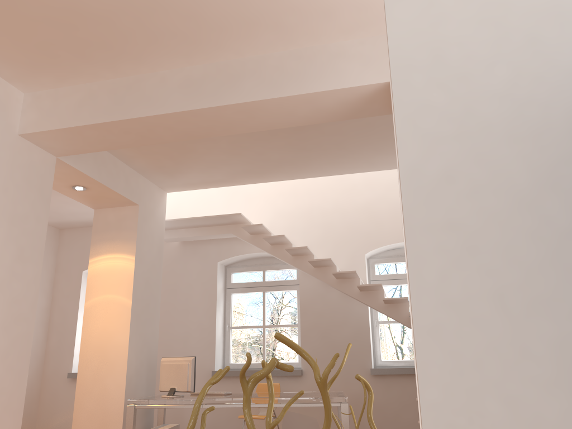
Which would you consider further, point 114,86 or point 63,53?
point 114,86

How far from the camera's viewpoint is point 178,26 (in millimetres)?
3556

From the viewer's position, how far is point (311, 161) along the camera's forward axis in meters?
5.93

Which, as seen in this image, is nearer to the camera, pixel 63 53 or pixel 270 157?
pixel 63 53

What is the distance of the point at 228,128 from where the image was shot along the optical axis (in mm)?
4214

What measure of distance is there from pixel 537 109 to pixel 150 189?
6099 millimetres

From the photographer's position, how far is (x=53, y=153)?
4645 mm

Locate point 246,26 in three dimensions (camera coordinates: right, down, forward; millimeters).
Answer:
(-284, -1354, 3567)

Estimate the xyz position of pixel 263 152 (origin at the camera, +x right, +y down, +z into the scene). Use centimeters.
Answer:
(-26, -71, 567)

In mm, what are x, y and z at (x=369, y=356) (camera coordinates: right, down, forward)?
(1150, 1958, 6823)

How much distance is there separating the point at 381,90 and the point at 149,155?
3042 millimetres

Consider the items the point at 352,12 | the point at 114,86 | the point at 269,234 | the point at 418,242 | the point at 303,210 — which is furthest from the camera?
the point at 303,210

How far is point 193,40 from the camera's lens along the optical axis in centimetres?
371

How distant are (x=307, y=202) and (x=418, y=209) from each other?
691cm

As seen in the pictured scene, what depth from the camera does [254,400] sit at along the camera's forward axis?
497 cm

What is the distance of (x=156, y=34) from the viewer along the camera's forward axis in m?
3.64

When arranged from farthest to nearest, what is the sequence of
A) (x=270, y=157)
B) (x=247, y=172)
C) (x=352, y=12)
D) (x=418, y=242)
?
(x=247, y=172) → (x=270, y=157) → (x=352, y=12) → (x=418, y=242)

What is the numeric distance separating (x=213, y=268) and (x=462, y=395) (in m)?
7.22

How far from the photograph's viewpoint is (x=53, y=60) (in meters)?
3.92

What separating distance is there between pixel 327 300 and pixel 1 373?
4344 mm

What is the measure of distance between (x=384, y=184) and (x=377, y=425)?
338cm

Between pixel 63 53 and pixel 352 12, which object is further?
pixel 63 53

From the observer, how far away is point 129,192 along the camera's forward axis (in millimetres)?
5954
